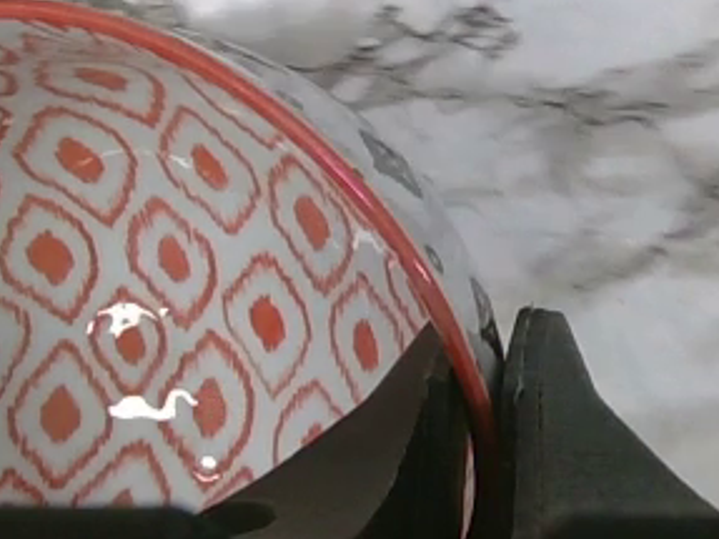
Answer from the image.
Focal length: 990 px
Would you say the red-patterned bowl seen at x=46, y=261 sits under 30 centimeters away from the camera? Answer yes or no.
Yes
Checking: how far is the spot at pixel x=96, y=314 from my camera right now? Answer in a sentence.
It's roughly 19.2 centimeters from the lens.
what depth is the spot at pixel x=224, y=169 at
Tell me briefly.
Somewhere near 17.2 centimeters.
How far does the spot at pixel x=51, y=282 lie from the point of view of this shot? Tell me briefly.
About 19.1 centimeters.
